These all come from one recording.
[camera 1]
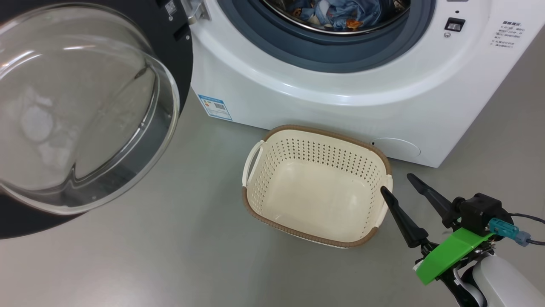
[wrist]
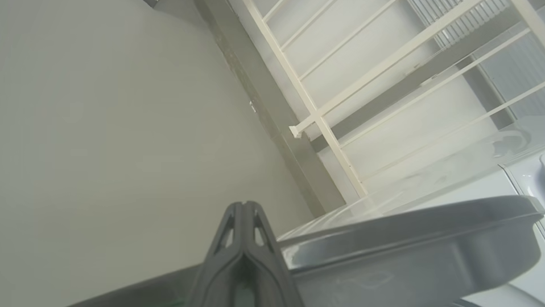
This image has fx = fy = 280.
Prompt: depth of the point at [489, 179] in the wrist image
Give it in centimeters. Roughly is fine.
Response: 38

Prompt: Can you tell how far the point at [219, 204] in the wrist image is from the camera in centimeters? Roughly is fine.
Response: 89

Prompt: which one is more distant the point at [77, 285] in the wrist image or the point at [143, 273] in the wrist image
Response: point at [143, 273] in the wrist image

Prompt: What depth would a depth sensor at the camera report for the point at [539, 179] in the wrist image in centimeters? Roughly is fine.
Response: 36

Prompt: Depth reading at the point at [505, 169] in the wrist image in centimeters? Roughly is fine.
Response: 38

